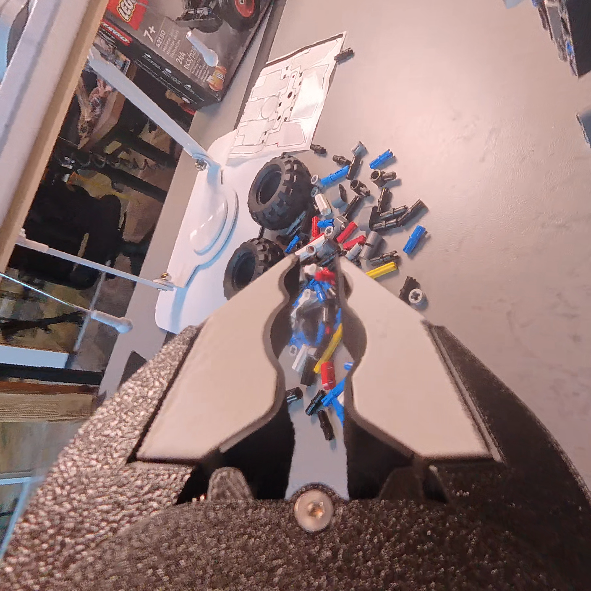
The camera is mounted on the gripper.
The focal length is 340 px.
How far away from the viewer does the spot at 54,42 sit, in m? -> ~0.212 metres.
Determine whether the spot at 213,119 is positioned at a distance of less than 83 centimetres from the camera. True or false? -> True.
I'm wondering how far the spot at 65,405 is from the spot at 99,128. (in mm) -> ~1637 millimetres.
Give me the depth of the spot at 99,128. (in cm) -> ~156.2 centimetres.
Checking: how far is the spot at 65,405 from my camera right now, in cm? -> ~221.0 centimetres.
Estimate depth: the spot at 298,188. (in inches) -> ~9.4 inches.
